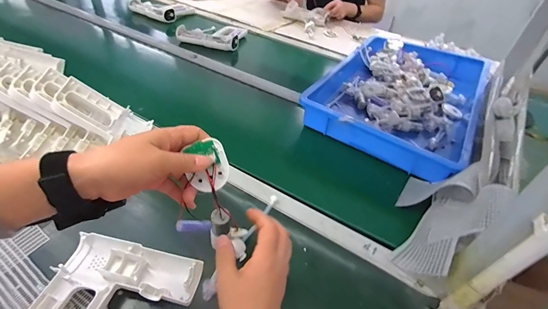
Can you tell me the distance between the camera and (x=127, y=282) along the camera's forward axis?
0.436m

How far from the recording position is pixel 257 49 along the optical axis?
45.74 inches

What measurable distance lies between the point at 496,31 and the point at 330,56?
6.122ft

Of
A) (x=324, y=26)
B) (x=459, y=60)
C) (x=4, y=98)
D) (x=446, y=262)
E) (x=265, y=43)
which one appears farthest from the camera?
(x=324, y=26)

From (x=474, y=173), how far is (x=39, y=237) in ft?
2.508

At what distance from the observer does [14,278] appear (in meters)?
0.458

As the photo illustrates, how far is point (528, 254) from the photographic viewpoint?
31.7 cm

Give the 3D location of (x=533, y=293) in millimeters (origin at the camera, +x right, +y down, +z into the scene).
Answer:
(899, 482, 1033)

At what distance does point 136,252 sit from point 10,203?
232mm

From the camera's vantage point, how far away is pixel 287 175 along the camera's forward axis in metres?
0.846

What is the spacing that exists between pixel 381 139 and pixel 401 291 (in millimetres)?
303

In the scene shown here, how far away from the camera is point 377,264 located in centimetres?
49.0

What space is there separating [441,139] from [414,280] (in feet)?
1.337

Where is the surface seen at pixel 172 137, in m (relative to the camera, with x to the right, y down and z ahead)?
(-0.107, -0.017, 0.313)

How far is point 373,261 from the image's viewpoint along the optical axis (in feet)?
1.618

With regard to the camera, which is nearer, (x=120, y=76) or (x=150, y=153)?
(x=150, y=153)

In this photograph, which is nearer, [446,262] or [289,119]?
[446,262]

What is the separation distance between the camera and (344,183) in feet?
2.481

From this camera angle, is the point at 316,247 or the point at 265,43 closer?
the point at 316,247

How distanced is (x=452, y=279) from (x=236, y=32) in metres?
1.006

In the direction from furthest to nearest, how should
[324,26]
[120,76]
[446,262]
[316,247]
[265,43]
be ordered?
[120,76] → [324,26] → [265,43] → [316,247] → [446,262]

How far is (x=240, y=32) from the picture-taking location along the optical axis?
1115 mm

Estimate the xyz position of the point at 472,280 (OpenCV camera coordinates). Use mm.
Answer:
(257, 162, 386)
